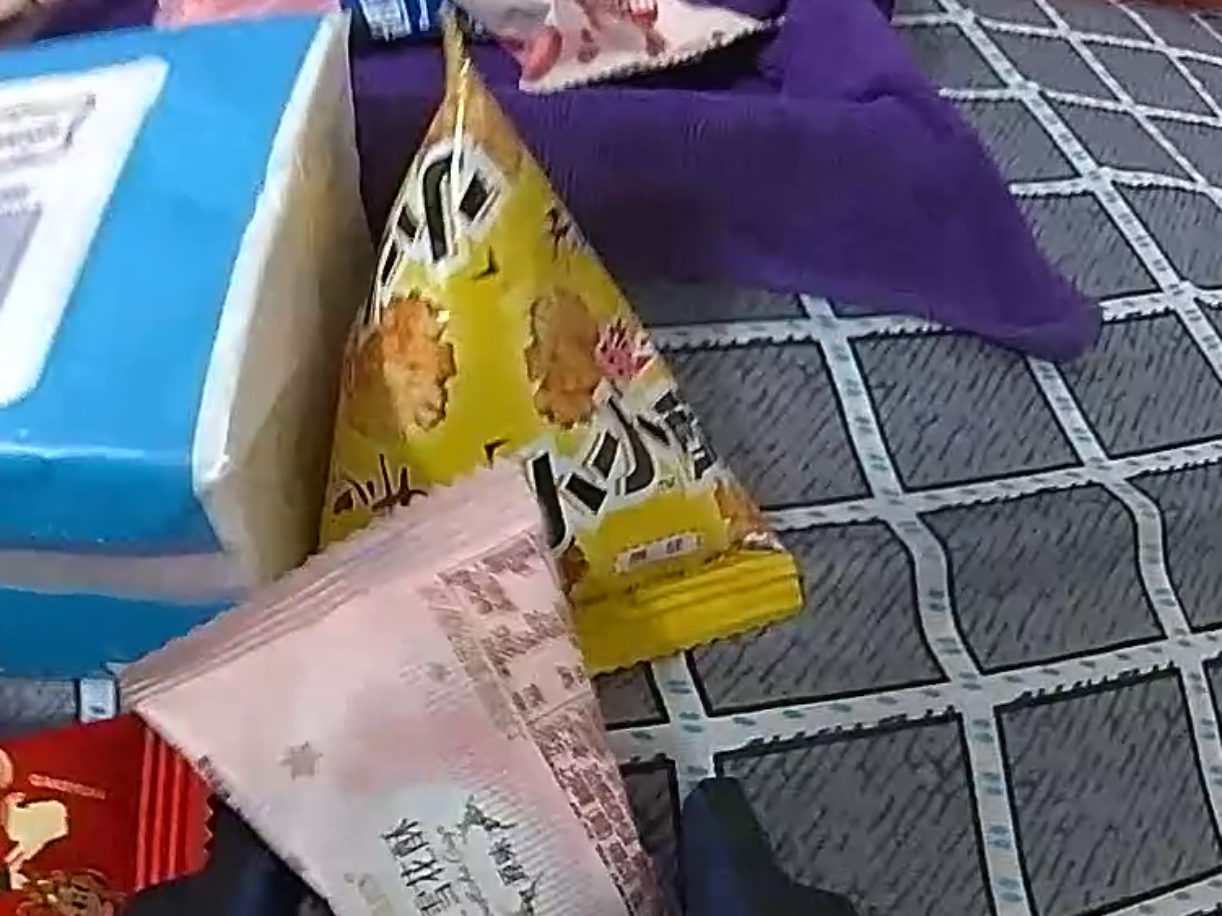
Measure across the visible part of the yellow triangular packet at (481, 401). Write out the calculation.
True span ≈ 4.9 cm
Opposite edges: (326, 497), (632, 308)
Apparent span = √((632 − 326)² + (497 − 308)²) = 360 px
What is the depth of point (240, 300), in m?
0.103
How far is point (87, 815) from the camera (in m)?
0.112
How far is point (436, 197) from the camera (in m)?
0.114
